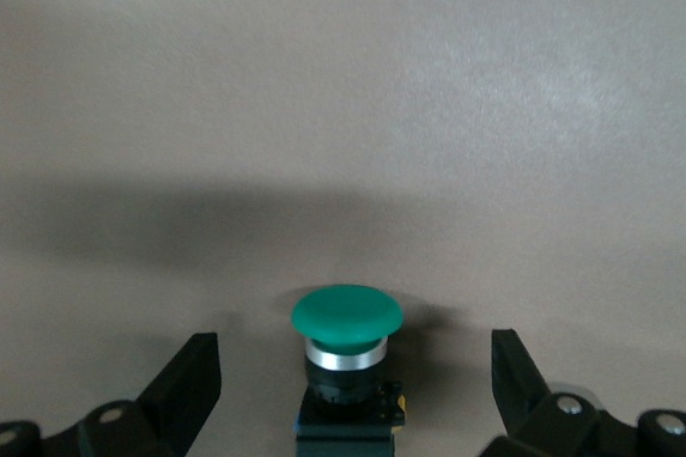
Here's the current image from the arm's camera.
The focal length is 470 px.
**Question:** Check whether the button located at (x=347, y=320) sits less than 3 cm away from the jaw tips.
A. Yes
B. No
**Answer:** A

